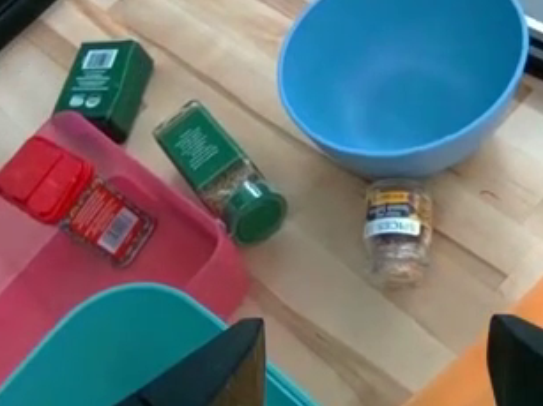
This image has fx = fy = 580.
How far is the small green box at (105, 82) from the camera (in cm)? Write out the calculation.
Real size ≈ 6.2 cm
Endpoints: (72, 68), (142, 98)
Size in pixels = √((142 - 72)² + (98 - 68)²) = 76 px
Depth = focal length · real size / size in pixels = 580 · 6.2 / 76 = 47.3 cm
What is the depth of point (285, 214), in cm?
39.0
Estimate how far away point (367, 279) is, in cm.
36.6
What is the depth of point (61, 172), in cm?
35.4
